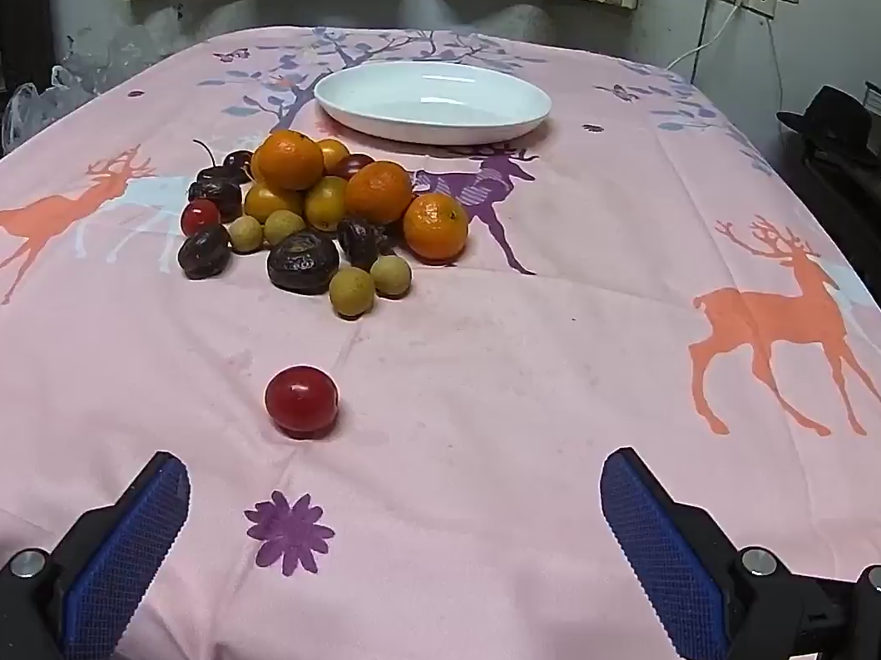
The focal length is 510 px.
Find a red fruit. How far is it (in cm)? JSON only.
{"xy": [299, 396], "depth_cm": 21.2}
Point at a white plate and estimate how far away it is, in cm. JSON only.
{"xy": [433, 103], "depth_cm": 55.8}
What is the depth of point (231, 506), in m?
0.179
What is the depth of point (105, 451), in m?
0.196
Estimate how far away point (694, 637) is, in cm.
6.0
